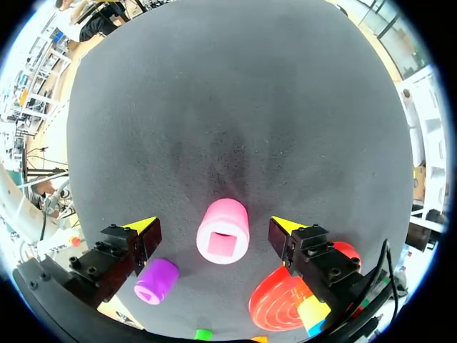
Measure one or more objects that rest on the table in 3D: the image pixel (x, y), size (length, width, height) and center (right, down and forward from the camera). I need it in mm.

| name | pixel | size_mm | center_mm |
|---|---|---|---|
| pink cylinder | [223, 236] | [37, 32, 51] | [-2, 42, 112] |

